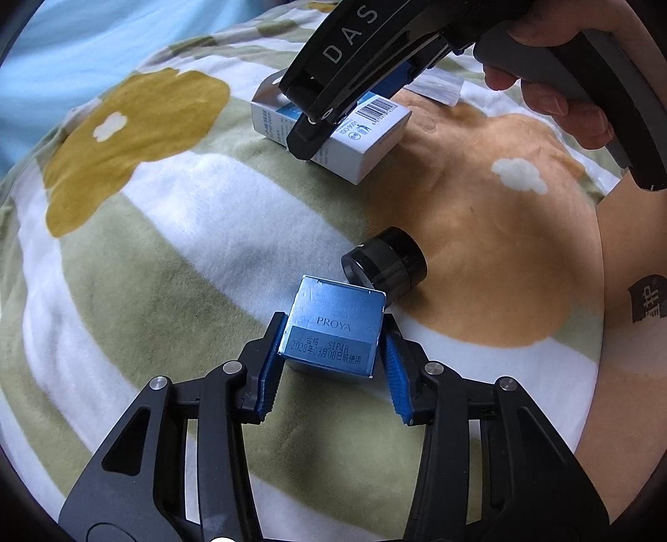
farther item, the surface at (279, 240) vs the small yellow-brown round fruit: No small yellow-brown round fruit in view
pixel of the black jar: (386, 263)
Distance (the surface at (476, 401), the surface at (181, 400)): 0.093 m
front-most of the blue proya box, the surface at (218, 72): The blue proya box
